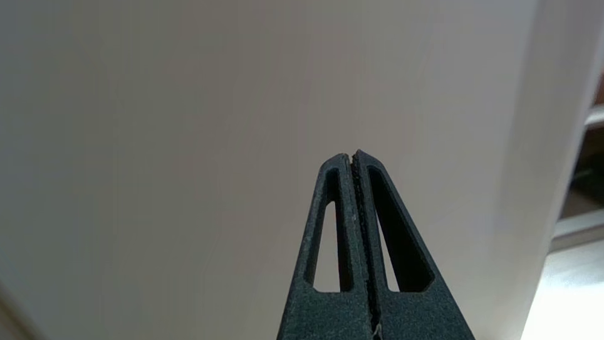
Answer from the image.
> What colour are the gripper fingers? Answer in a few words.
Dark grey or black
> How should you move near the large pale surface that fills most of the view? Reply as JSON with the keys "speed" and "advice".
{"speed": "slow", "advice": "Approach gently and avoid scraping or knocking the surface with the fingertips."}
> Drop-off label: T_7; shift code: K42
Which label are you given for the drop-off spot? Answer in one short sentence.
The drop-off label is T_7.
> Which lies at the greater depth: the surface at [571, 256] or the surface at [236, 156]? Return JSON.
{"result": "surface at [571, 256]"}
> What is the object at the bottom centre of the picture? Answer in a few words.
Your gripper's two fingers
